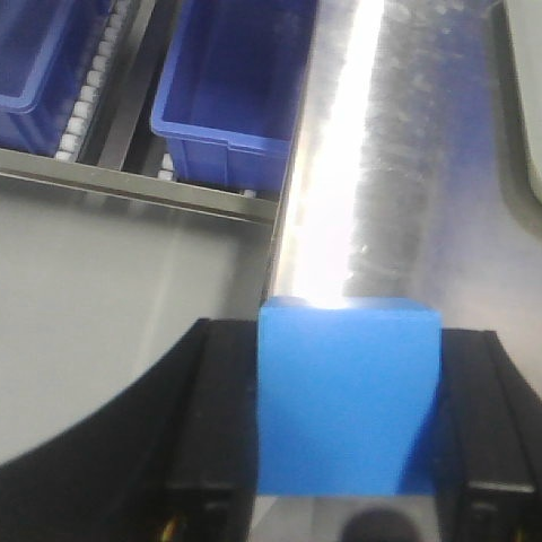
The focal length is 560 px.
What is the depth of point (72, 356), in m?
1.002
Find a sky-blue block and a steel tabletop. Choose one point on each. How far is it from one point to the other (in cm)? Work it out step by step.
Sky-blue block: pixel (350, 395), depth ≈ 10.3 cm
Steel tabletop: pixel (435, 169), depth ≈ 31.7 cm
Gap in the image plane ≈ 8.9 cm
Depth gap = 31.7 − 10.3 = 21.4 cm
Straight-line distance = √(gap in the image plane² + depth gap²) = √(8.9² + 21.4²) = 23.2 cm
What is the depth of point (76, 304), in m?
1.050
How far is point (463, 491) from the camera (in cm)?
7.8
